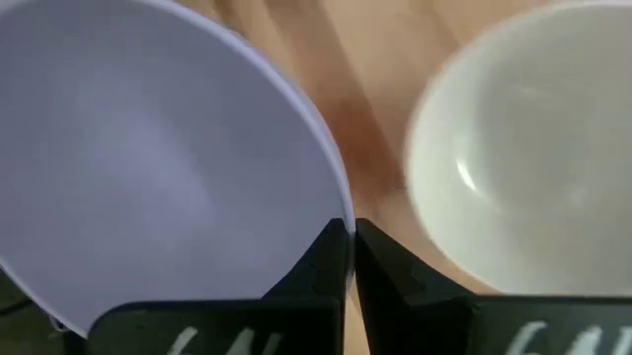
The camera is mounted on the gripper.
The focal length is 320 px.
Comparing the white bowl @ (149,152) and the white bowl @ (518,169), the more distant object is the white bowl @ (518,169).
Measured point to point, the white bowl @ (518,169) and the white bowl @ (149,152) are 234 millimetres apart.
